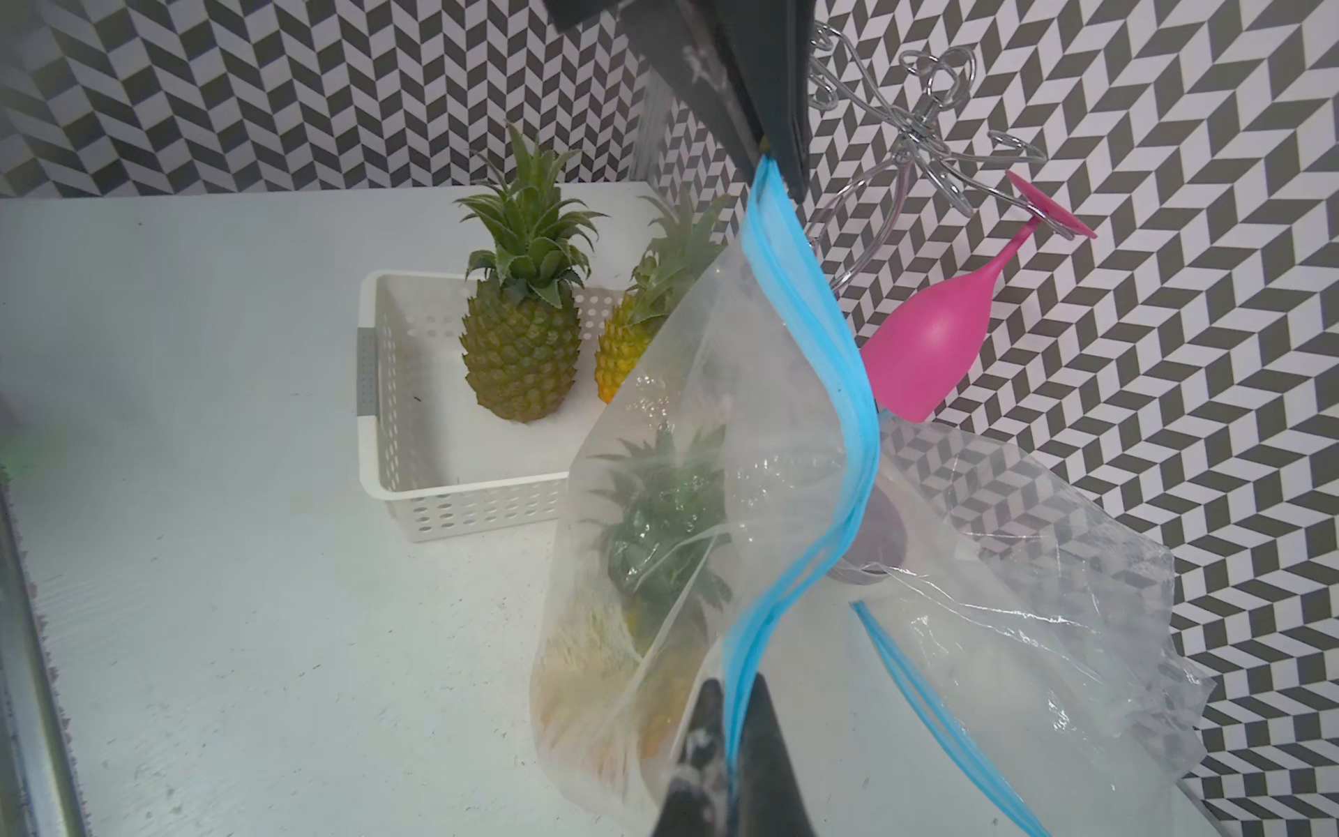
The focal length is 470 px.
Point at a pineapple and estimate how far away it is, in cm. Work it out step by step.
Location: (523, 323)
Endpoints: (495, 414), (539, 150)
Size in the image = √((539 − 495)² + (414 − 150)²) = 268 px
Physical size ≈ 21.3 cm
Depth = focal length × physical size / size in the image = 470 × 21.3 / 268 = 37.4 cm
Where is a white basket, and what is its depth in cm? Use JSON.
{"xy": [476, 455], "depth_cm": 42.3}
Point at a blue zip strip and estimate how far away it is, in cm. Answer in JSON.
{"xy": [913, 684], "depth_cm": 42.8}
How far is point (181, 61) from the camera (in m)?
0.434
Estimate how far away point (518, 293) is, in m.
0.368
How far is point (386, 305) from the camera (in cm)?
41.7
